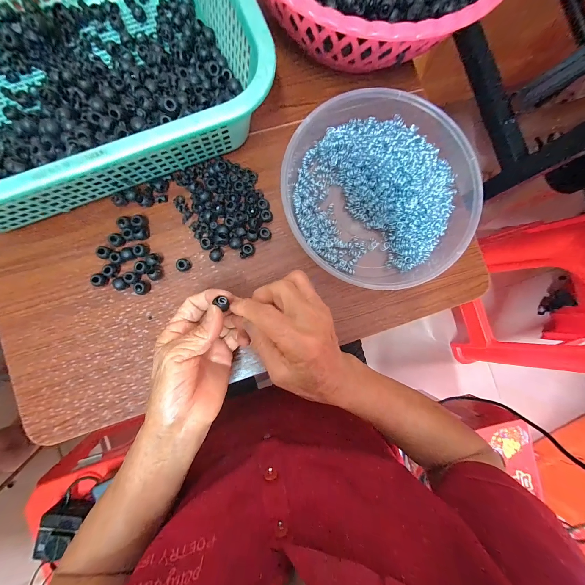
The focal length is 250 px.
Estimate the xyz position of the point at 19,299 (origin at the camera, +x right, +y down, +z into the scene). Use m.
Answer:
(-0.312, 0.008, 0.290)

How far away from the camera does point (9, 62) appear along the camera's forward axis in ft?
0.990

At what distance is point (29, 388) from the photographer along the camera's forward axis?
0.939ft

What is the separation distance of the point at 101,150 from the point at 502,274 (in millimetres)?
1141

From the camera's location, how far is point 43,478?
0.557 metres

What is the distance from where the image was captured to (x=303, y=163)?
312 millimetres

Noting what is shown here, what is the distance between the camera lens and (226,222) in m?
0.302

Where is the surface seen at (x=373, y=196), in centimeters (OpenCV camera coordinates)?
(9.8, -11.6, 30.5)

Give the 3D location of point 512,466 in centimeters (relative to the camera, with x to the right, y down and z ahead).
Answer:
(45.3, 35.9, 52.2)

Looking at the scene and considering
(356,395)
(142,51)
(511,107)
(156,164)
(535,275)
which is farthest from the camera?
(535,275)

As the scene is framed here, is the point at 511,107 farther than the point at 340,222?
Yes

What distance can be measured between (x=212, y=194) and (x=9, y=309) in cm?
26.6

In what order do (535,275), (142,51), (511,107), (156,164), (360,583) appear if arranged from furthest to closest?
(535,275) → (511,107) → (142,51) → (156,164) → (360,583)

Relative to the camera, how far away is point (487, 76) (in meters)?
0.393

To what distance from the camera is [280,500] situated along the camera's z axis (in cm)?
22.2

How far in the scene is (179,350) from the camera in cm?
21.3

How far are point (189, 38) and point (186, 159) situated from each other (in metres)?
0.158

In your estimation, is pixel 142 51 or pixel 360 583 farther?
pixel 142 51

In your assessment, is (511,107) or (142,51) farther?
(511,107)

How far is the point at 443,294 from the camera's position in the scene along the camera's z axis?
32.3cm

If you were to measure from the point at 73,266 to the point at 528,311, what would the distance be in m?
1.388

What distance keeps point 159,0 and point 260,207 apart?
0.297 meters

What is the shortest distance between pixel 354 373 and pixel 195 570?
18.9 centimetres
